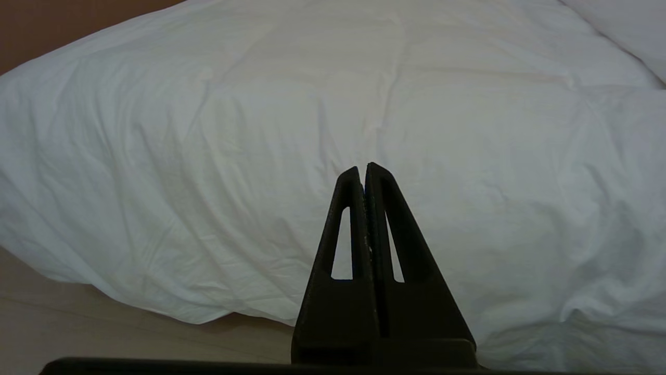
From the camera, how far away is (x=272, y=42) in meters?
0.72

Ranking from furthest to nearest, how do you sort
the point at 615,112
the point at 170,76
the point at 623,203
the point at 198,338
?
the point at 198,338 > the point at 170,76 > the point at 615,112 > the point at 623,203

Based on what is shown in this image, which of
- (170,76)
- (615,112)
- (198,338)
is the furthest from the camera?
(198,338)

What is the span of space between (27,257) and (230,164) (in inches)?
18.91

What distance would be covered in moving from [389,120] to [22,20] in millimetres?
1619

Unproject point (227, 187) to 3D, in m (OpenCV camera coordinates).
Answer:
(-0.162, -0.003, 0.505)

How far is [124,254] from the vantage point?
586 millimetres

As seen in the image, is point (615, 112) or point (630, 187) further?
point (615, 112)

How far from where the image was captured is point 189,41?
28.00 inches

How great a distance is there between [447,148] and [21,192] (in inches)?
27.78

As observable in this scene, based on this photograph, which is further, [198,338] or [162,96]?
[198,338]

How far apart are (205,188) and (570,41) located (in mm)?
809

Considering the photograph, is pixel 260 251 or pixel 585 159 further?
pixel 260 251

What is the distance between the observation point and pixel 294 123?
1.655 ft

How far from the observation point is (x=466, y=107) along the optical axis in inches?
20.06

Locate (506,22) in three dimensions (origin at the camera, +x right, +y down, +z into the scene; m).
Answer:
(0.425, -0.418, 0.849)

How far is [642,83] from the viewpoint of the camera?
1.920ft

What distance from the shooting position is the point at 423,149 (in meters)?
0.47

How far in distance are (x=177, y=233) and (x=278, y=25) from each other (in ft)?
1.78

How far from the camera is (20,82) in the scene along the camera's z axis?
0.60 m

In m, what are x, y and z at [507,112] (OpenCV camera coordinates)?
(0.248, -0.112, 0.495)

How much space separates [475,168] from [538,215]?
9.7cm

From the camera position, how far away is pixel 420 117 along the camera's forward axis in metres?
0.50
